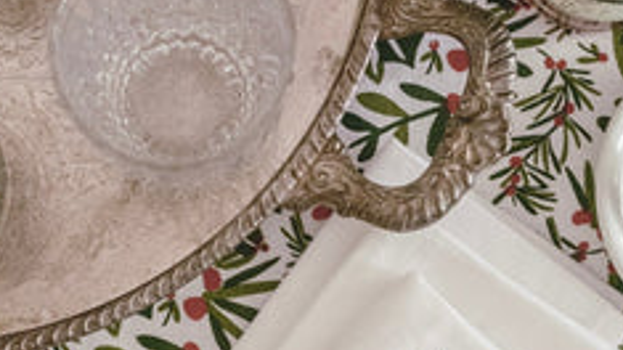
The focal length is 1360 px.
Operator: How distant is the spot at <314, 96> from the spot at <35, 216>? In centimetres, please.
Robot: 11.2 centimeters
Operator: Distance from the ornate tray handle near <459, 131> to the spot at <292, 319>? In centimetres, please.
Robot: 10.1 centimeters
Operator: Give me the depth of the ornate tray handle near <459, 131>. In centimetres, please.
Robot: 46.0 centimeters
Operator: depth of the spot at <292, 319>
In centimetres, please.
Robot: 51.5 centimeters
Operator: Distance of the spot at <35, 216> from camera < 110 centimeters? (Y/N)
Robot: Y
Operator: Give the depth of the spot at <9, 75> relative to the camera. In centimetres, please.
Robot: 50.9 centimeters
